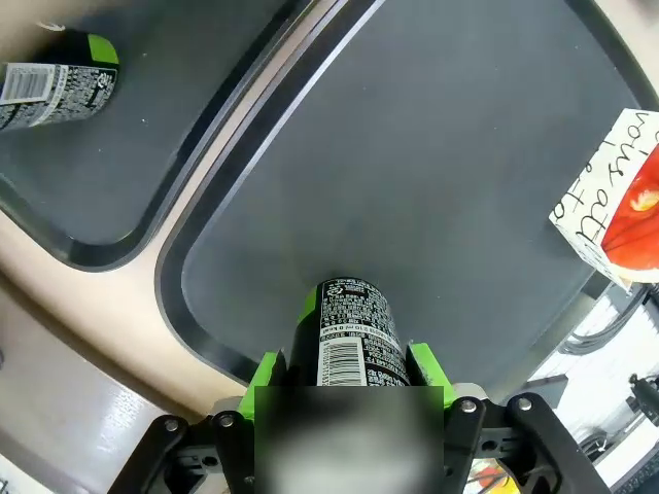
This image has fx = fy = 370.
point (x=132, y=305) distance to camera: 9 inches
farther from lens, point (x=568, y=129) or point (x=288, y=406): point (x=568, y=129)
point (x=587, y=85)–point (x=266, y=214) distance: 9 inches
point (x=266, y=214) depth value: 8 inches
depth reading for point (x=300, y=24): 7 inches
point (x=630, y=277) camera depth: 7 inches
